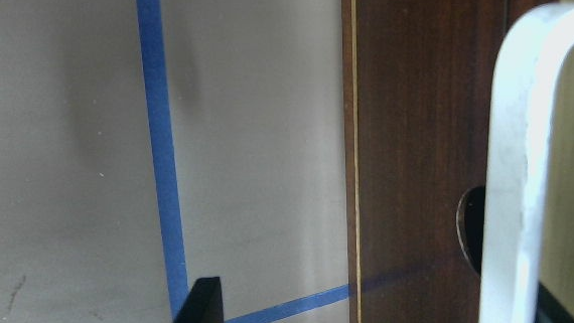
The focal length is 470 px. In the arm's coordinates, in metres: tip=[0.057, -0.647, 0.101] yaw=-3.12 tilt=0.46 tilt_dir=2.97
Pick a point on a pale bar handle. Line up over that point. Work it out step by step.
Pale bar handle: pixel (514, 176)
Spot straight below the gripper: (262, 188)
Error right in the picture ≈ 0.008 m
Error up in the picture ≈ 0.054 m
Picture right, in the arm's axes = (cos(yaw), sin(yaw)) = (cos(-3.12), sin(-3.12)) = (-1.000, -0.022)
Picture up, in the arm's axes = (-sin(yaw), cos(yaw)) = (0.022, -1.000)
Move = error right * picture right + error up * picture up = 0.008 * (-1.000, -0.022) + 0.054 * (0.022, -1.000) = (-0.007, -0.054) m
Target = tip + move = (0.057, -0.647) + (-0.007, -0.054) = (0.050, -0.701) m
Length of the move = sqrt((-0.007)^2 + (-0.054)^2) = 0.054 m
Lined up to begin with (within 0.02 m)? 0.054 >= 0.02, so no
